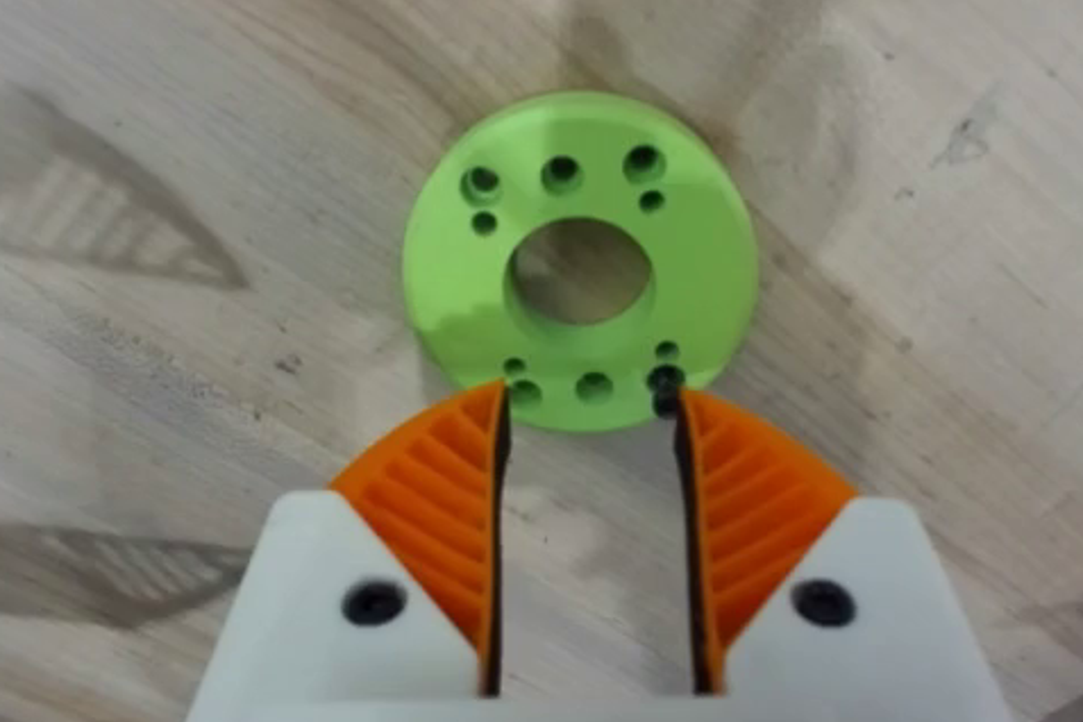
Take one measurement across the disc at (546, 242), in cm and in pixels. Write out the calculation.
Actual size ≈ 8.6 cm
Opposite edges: (427, 181), (738, 342)
Size in the image = √((738 − 427)² + (342 − 181)²) = 350 px
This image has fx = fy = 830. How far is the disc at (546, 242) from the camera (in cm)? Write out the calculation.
Depth = focal length × actual size ÷ size in the image = 830 × 8.6 ÷ 350 = 20.4 cm
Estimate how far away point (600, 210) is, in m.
0.194
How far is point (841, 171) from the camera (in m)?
0.209
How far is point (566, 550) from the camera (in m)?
0.274
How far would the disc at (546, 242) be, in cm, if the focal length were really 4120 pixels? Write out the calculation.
Depth = focal length × actual size ÷ size in the image = 4120 × 8.6 ÷ 350 = 101.2 cm
